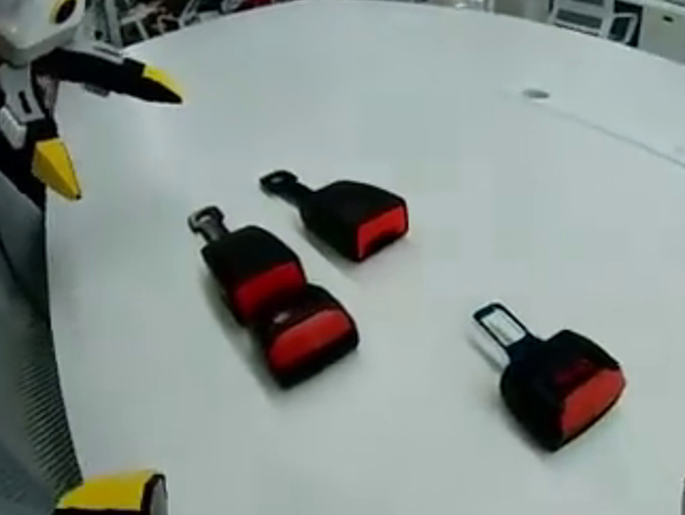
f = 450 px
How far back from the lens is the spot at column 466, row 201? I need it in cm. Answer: 37.2
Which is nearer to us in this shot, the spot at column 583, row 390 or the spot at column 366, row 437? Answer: spot at column 583, row 390
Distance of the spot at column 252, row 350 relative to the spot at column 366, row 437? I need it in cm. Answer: 9.2
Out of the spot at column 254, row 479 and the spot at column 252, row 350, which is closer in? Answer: spot at column 254, row 479
